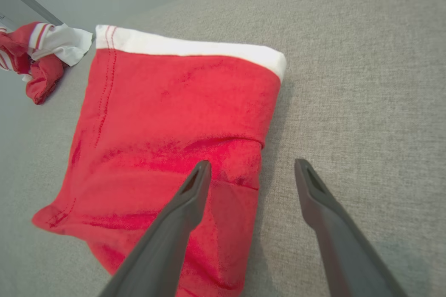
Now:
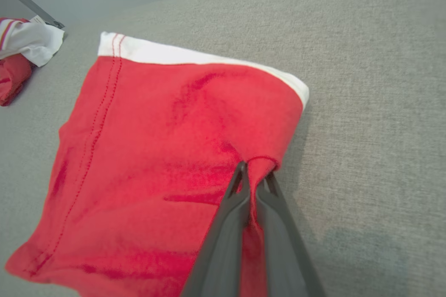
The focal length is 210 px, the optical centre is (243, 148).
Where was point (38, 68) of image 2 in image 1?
[70, 67]
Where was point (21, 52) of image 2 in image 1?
[54, 53]
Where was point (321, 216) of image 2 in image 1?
[378, 156]
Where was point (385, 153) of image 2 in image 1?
[435, 93]
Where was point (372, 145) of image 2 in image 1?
[421, 87]
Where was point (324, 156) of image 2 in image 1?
[373, 103]
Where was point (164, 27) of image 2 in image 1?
[193, 15]
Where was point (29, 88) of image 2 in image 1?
[62, 86]
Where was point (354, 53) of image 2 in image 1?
[388, 12]
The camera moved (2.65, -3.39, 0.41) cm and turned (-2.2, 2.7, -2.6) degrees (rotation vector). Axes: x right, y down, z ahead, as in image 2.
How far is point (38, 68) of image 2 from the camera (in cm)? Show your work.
Match in image 1: (70, 67)
Lens distortion: too large to triangulate
Estimated depth ≈ 32.1 cm
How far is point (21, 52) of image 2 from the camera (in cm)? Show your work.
Match in image 1: (54, 53)
Lens distortion: too large to triangulate
Estimated depth ≈ 29.6 cm
